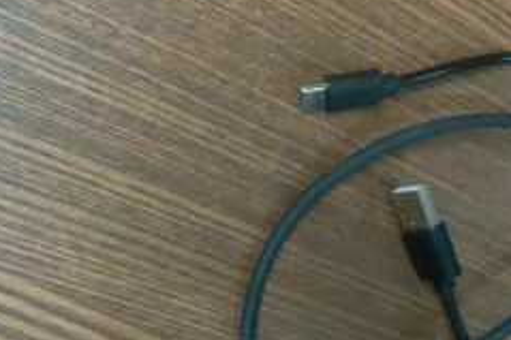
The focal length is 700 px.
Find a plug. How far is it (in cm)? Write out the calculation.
Location: (355, 88)
Endpoints: (300, 99), (401, 82)
Size in the image = √((401 − 300)² + (99 − 82)²) = 102 px
Real size ≈ 3.0 cm
Depth = focal length × real size / size in the image = 700 × 3.0 / 102 = 20.6 cm
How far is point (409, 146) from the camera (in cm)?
20.4
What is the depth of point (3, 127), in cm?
16.9
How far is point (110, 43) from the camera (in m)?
0.174
